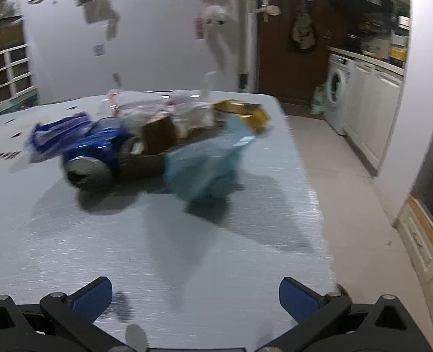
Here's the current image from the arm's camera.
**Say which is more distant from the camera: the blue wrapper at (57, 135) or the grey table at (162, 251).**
the blue wrapper

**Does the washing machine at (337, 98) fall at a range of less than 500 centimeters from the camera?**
yes

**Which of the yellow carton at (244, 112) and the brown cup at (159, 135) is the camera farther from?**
the yellow carton

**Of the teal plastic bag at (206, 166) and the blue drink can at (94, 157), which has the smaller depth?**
the teal plastic bag

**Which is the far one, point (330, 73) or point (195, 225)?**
point (330, 73)

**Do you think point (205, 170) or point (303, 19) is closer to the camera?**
point (205, 170)

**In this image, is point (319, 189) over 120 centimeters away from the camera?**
yes

